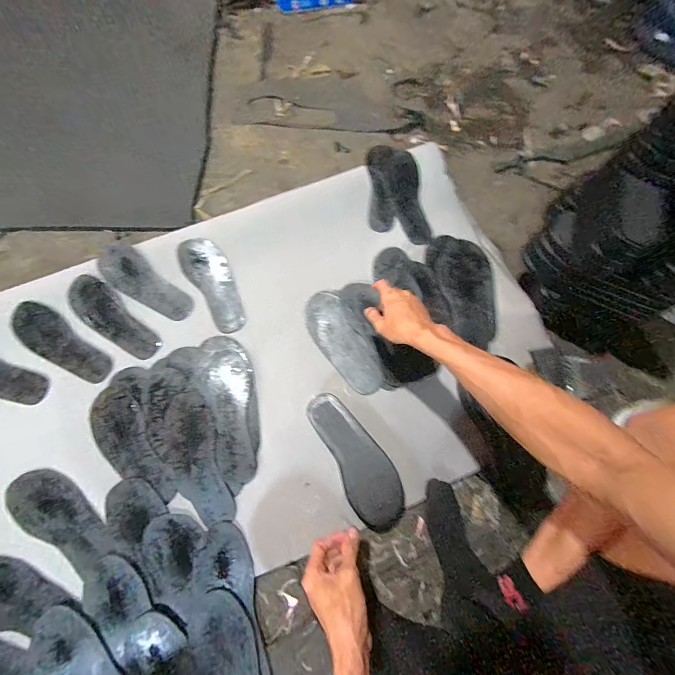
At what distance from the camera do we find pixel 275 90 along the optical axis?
2.990ft

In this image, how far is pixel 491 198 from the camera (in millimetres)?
871

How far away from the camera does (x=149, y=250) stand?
2.386 ft

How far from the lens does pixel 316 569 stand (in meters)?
0.453

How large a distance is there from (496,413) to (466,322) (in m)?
0.346

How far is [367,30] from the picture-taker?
0.971 meters

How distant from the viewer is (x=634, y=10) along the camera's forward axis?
0.910m

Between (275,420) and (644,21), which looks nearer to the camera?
(275,420)

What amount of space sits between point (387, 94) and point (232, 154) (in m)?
0.447

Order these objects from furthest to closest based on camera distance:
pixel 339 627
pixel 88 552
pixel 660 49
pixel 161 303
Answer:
pixel 660 49
pixel 161 303
pixel 88 552
pixel 339 627

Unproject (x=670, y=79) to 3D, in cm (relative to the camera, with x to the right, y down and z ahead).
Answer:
(87.2, -67.5, 86.8)

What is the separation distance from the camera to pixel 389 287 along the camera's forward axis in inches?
22.24

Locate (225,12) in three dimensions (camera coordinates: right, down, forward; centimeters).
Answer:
(-32.3, -93.5, 95.5)

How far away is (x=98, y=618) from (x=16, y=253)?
772 mm

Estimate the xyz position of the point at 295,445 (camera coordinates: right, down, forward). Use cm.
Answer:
(-7.8, 20.0, 61.3)

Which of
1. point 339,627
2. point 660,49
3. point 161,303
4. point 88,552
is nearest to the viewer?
point 339,627

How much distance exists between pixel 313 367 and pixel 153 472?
35.3cm

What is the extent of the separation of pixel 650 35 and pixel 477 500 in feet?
4.161

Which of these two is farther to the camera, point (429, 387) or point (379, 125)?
point (379, 125)

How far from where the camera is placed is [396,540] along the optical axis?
0.569m

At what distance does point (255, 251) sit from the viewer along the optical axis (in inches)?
30.00

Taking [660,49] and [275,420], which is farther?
[660,49]

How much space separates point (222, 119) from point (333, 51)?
1.241 feet
